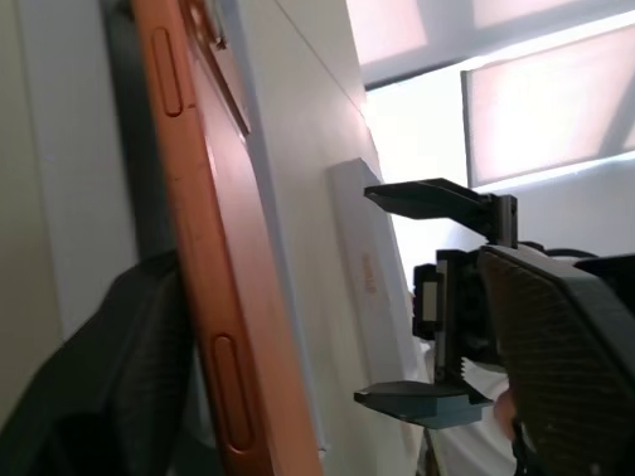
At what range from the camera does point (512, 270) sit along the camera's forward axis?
0.091 metres

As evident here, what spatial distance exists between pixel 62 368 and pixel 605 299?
0.075 m

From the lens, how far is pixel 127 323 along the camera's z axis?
65 mm

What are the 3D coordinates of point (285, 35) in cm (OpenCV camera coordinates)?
(-2.5, -15.8, 38.0)

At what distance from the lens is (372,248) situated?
0.405 meters

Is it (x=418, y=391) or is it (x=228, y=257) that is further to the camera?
(x=418, y=391)

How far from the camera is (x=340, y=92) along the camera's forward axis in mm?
572

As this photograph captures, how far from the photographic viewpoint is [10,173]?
106 millimetres

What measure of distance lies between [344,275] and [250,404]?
32.4cm

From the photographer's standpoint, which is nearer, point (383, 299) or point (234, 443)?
point (234, 443)

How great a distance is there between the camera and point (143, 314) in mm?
67

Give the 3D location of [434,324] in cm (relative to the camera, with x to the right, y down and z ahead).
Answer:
(5.6, 4.1, 24.3)

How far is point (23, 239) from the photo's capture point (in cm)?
10.6

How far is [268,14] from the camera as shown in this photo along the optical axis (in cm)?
34.6

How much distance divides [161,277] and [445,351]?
18.4cm

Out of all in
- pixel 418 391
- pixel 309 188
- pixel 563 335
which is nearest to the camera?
pixel 563 335

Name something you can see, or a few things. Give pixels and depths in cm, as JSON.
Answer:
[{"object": "phone", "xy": [197, 204], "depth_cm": 7.6}]

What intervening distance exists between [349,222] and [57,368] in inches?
13.98
